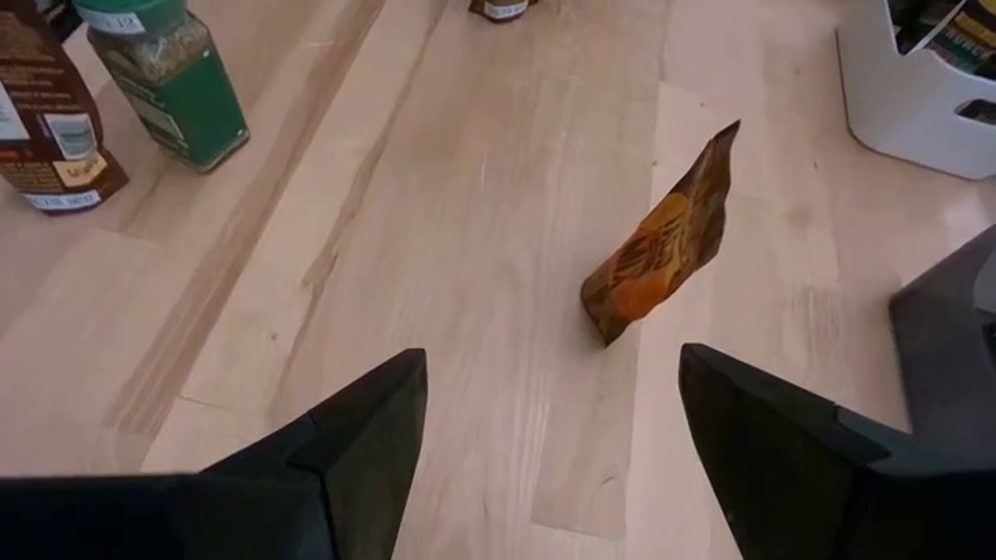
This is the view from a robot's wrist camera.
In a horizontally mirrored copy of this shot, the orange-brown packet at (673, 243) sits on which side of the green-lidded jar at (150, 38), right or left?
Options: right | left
left
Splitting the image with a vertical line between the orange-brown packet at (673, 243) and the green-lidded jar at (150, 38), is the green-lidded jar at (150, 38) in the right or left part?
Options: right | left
left
